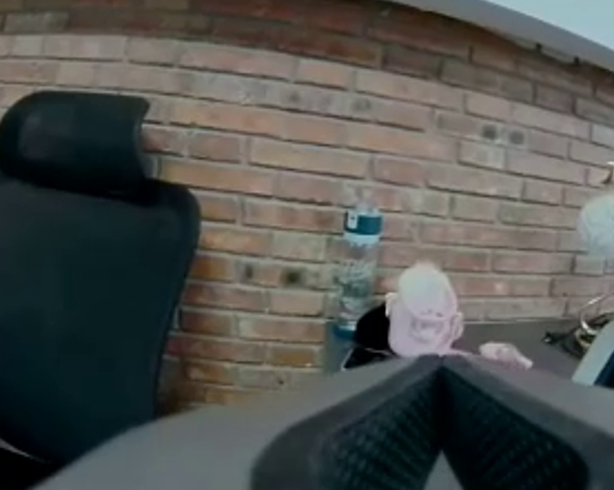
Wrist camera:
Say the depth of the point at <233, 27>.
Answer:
Close to 62.8 centimetres.
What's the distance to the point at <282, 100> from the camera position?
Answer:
Around 64.8 centimetres.
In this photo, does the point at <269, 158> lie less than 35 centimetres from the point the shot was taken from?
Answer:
no
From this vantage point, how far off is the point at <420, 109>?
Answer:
Maybe 62.4 centimetres.
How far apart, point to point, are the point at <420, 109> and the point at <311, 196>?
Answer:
28.5 centimetres
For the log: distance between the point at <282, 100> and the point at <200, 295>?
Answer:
approx 42.4 centimetres
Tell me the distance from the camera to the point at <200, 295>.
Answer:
I'd say 73.5 centimetres.
